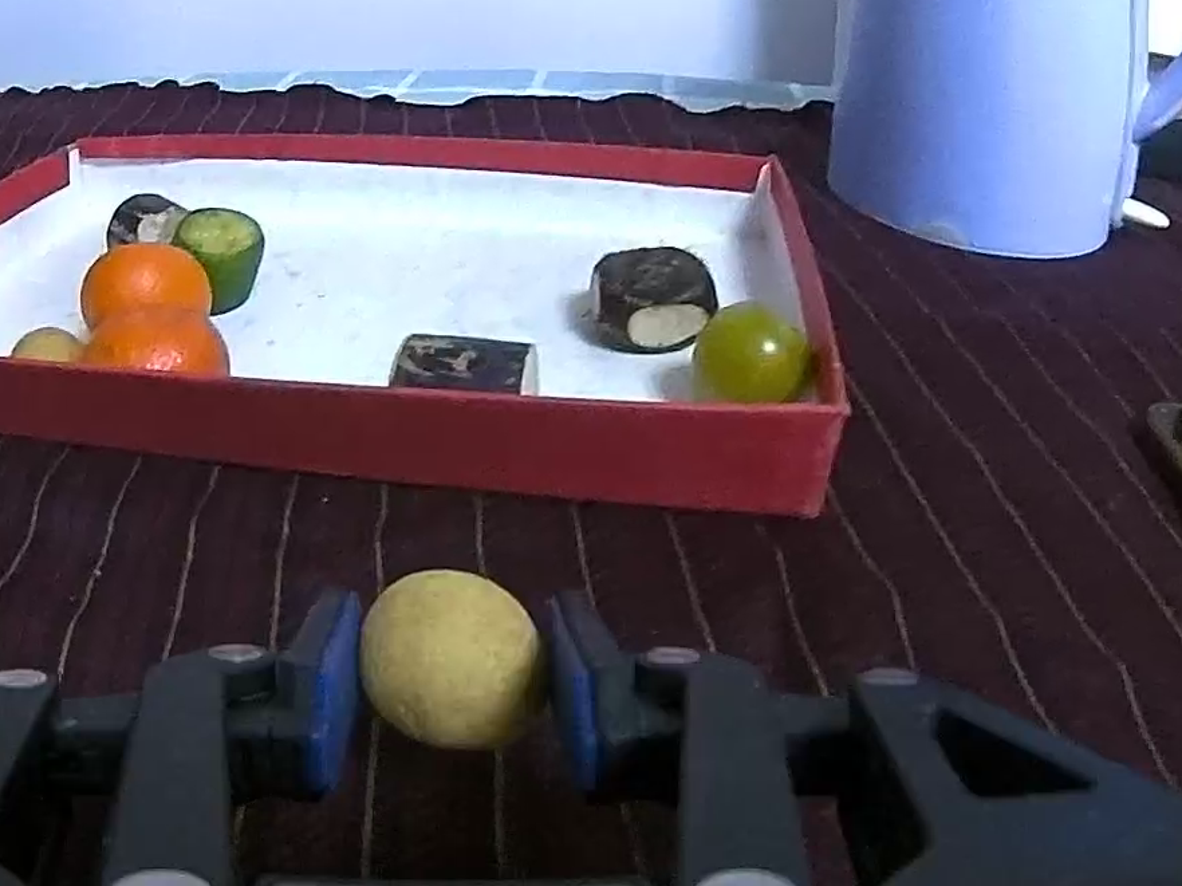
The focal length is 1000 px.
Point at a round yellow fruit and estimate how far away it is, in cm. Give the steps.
Position in the image: (446, 644)
Endpoints: (450, 571), (450, 748)
Span in pixels = 748 - 571 = 177 px
True span ~ 2.5 cm
Distance from the camera = focal length * true span / span in pixels = 1000 * 2.5 / 177 = 14.1 cm
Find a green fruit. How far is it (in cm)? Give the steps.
Position in the image: (752, 354)
Endpoints: (694, 352), (810, 352)
Span in pixels = 810 - 694 = 116 px
True span ~ 3.2 cm
Distance from the camera = focal length * true span / span in pixels = 1000 * 3.2 / 116 = 27.6 cm
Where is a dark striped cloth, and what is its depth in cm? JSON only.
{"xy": [997, 542], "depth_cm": 22.4}
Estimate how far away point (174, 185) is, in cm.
43.3
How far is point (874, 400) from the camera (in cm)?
28.7
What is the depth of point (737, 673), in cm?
9.0
